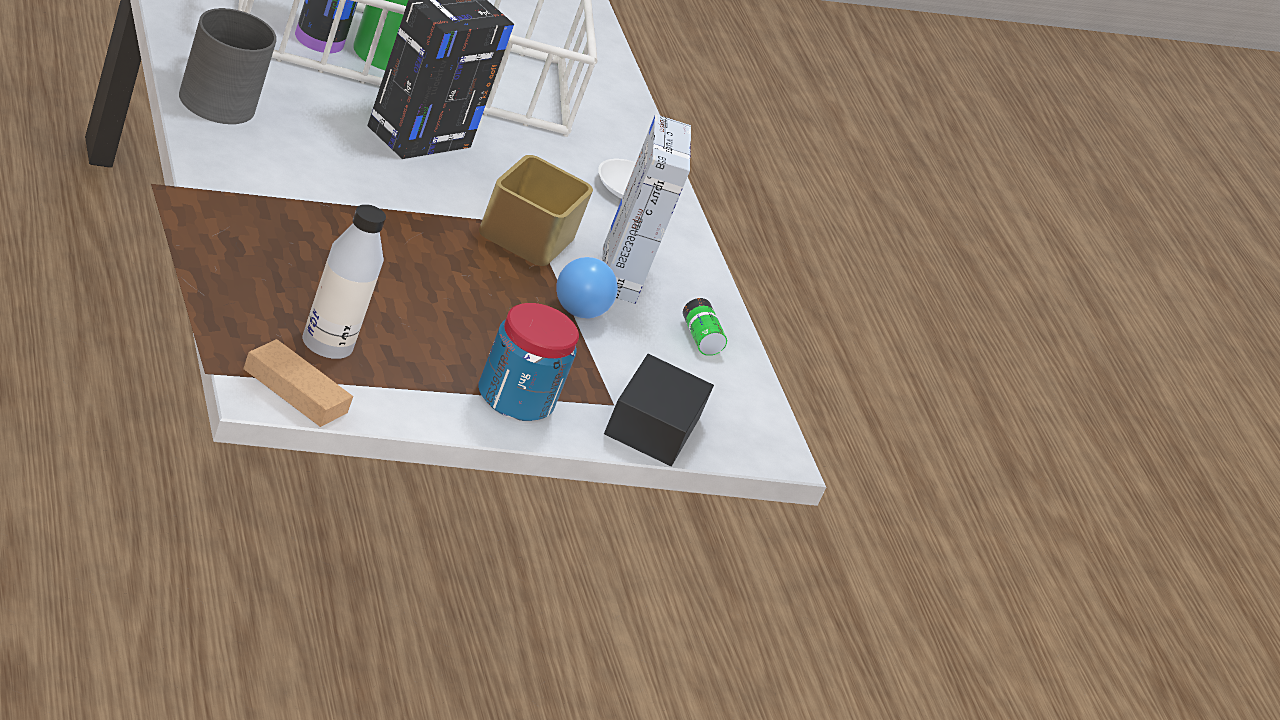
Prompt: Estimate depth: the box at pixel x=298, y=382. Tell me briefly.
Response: Its depth is about 2.60 m.

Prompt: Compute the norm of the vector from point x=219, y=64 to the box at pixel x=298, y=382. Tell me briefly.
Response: Just about 0.49 m.

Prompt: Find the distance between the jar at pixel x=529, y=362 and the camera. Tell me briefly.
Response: Somewhere near 2.66 m.

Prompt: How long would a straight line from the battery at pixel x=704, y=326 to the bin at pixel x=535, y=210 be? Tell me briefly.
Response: 0.22 m

